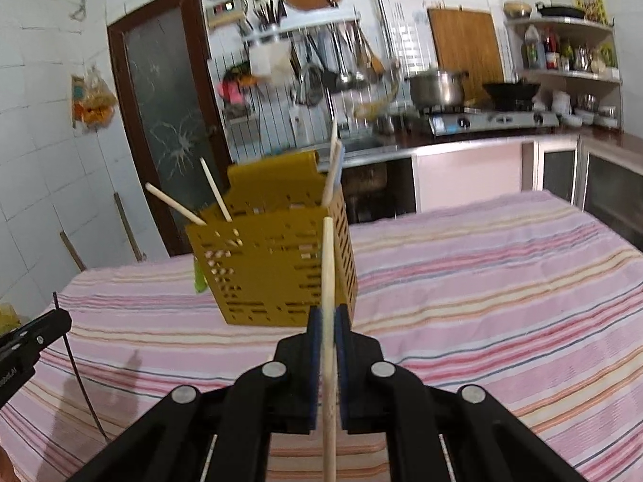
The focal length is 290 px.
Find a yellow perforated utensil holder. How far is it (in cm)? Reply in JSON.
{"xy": [260, 261], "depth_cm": 27.3}
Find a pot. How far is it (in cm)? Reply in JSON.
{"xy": [432, 88], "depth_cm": 104.3}
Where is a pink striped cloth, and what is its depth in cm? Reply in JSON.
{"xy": [516, 296], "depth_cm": 25.7}
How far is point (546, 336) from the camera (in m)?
0.20
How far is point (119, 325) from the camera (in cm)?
33.9
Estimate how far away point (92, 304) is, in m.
0.40
